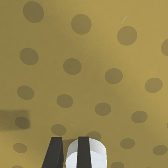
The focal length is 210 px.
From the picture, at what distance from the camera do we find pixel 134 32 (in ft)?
0.360

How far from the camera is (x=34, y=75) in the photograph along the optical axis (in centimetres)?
12.6

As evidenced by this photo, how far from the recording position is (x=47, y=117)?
0.142m

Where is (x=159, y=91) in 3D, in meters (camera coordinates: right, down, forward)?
(0.046, 0.005, 0.126)

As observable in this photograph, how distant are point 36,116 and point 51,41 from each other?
0.175ft

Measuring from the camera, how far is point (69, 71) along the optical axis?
0.124 metres

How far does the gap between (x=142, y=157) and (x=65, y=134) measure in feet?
0.199

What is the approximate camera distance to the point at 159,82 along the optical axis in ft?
0.404

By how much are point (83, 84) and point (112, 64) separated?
0.072ft

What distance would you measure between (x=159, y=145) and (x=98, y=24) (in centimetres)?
9.7

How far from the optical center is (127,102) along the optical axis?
0.132m

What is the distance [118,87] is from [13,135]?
0.082 m

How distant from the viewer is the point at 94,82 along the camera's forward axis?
12.6 cm

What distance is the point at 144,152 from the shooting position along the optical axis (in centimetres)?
15.3

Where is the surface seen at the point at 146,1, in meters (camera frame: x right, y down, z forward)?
(0.030, -0.040, 0.102)

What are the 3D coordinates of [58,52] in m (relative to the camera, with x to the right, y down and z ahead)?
(-0.014, -0.018, 0.118)

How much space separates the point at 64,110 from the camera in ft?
0.452

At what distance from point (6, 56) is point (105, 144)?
3.51 inches
